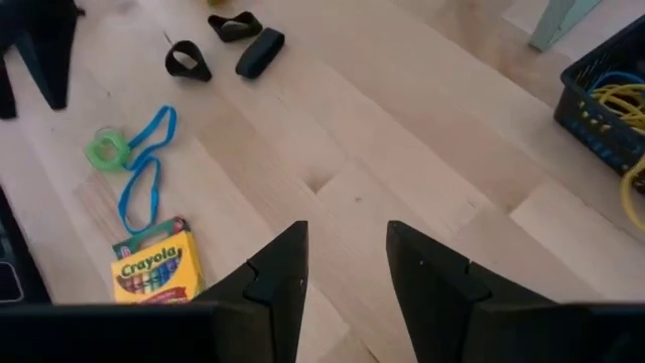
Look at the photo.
To keep the yellow-and-green crayon box at column 157, row 273 in view, which half of the photo should you cover, the right or left? right
Which half, bottom or top, does the black basket at column 590, row 121 occupy after the frame is given a three-quarter turn anticlockwise? bottom
